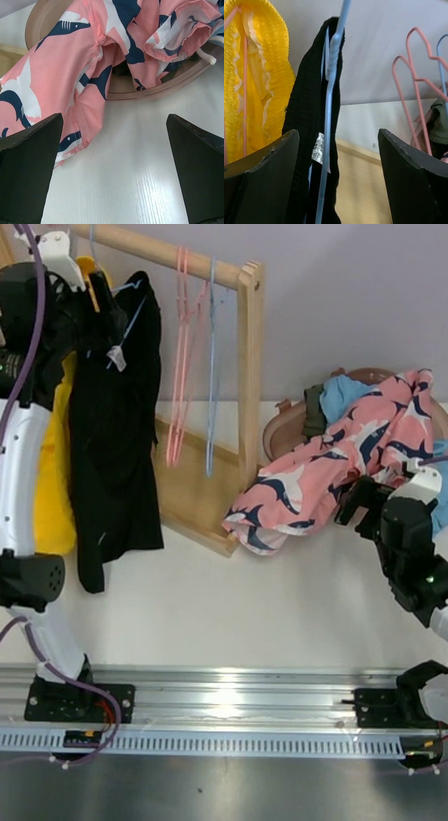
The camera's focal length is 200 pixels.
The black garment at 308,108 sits 8.1 inches from the camera.
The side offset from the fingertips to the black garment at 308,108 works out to 1.2 inches to the left.
